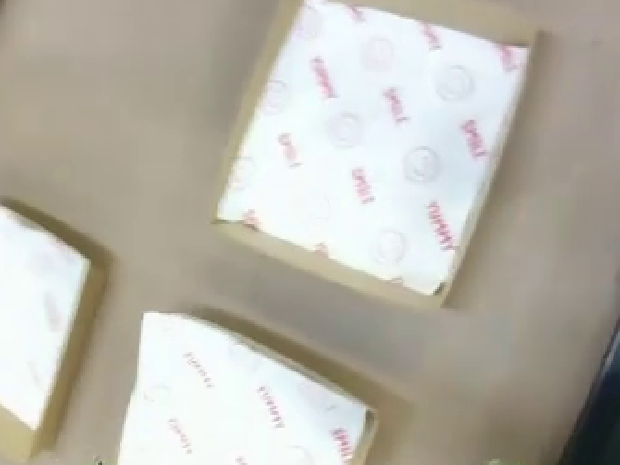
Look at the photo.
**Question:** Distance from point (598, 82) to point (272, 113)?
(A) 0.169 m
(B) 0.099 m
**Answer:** A

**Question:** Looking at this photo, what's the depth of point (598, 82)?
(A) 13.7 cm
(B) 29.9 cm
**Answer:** B

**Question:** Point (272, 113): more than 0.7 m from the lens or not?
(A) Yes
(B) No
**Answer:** B

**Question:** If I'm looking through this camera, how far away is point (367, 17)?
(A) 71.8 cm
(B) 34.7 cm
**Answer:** B

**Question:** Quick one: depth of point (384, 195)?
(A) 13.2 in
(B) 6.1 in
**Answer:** A

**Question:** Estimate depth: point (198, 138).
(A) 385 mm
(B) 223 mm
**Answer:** A

